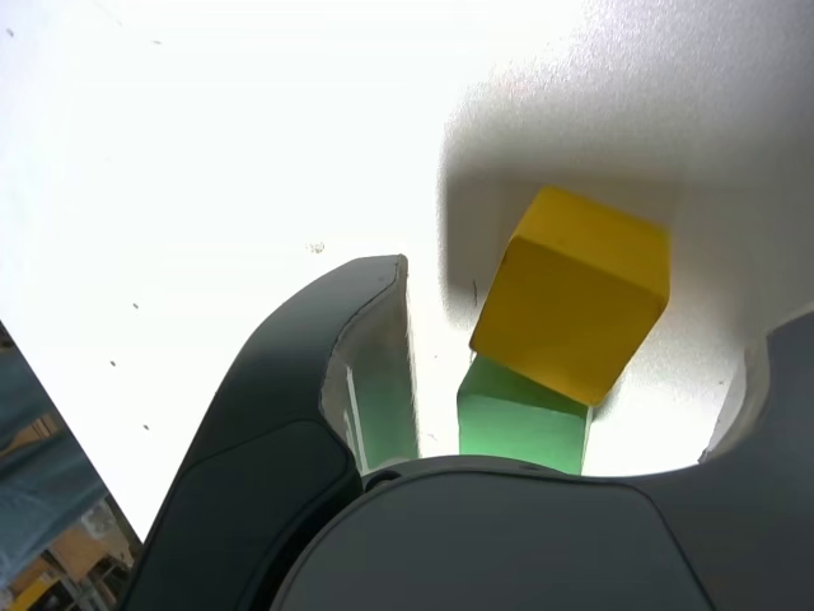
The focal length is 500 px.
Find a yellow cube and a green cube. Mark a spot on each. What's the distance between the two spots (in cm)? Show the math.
Yellow cube: pixel (580, 287), depth ≈ 12.4 cm
Green cube: pixel (513, 416), depth ≈ 15.4 cm
Difference across the image ≈ 4.0 cm
Depth difference = 15.4 − 12.4 = 3.0 cm
Distance = √(difference across the image² + depth difference²) = √(4.0² + 3.0²) = 5.0 cm
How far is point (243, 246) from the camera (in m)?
0.223
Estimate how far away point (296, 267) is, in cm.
21.6
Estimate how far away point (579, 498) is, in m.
0.057
